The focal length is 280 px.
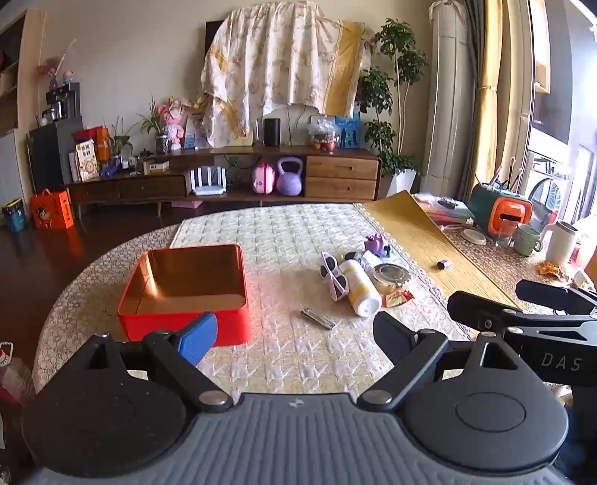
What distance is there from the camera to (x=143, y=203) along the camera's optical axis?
6.140ft

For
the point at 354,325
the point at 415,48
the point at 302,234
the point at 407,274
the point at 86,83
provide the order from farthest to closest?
the point at 86,83
the point at 415,48
the point at 302,234
the point at 407,274
the point at 354,325

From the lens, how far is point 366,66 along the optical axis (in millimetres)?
1638

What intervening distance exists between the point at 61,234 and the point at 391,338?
2467 mm

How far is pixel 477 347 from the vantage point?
7.5 cm

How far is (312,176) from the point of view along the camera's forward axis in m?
1.827

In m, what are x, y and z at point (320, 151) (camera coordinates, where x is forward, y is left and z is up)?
(1.823, -0.169, 0.663)

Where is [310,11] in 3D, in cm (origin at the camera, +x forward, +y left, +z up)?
(145.4, -10.8, 169.0)

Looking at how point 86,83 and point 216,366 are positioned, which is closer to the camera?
point 216,366

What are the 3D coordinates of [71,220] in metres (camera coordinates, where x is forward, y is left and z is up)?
(1.780, 1.877, 0.238)

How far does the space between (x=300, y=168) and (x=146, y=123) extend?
4.117ft

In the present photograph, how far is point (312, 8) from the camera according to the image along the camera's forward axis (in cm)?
144.4

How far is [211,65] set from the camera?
61.41 inches

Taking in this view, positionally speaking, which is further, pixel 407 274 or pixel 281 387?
pixel 407 274

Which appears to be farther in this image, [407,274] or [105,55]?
[105,55]

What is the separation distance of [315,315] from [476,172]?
66.92 inches

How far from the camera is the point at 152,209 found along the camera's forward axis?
2.039 metres

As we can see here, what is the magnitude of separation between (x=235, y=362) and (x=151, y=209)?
2.074 meters

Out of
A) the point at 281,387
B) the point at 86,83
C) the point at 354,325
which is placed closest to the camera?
the point at 281,387

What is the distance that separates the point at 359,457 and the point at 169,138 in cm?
223.3

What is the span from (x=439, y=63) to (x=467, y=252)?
63.83 inches

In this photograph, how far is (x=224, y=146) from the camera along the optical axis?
1920 millimetres

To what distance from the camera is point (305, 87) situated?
5.600 ft
